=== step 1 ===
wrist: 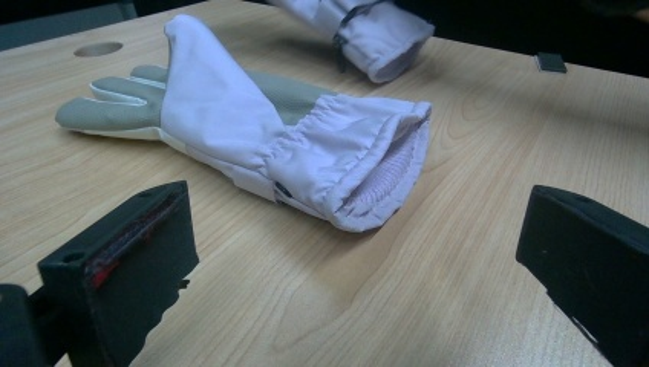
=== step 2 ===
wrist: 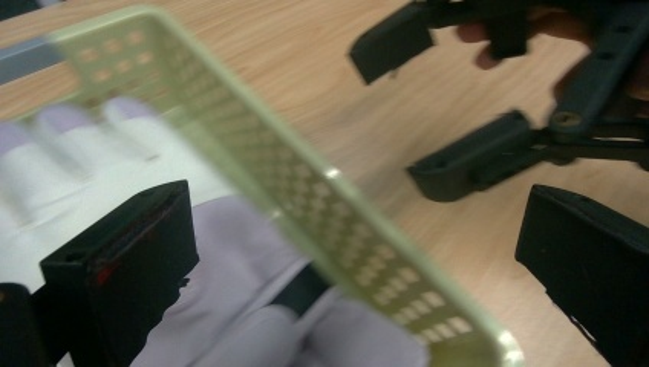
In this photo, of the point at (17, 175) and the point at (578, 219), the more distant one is the point at (17, 175).
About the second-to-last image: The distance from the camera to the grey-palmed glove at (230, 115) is 0.19 m.
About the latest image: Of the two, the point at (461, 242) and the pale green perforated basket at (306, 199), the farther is the point at (461, 242).
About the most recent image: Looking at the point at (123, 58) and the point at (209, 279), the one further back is the point at (123, 58).
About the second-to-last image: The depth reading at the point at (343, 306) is 0.14 m.
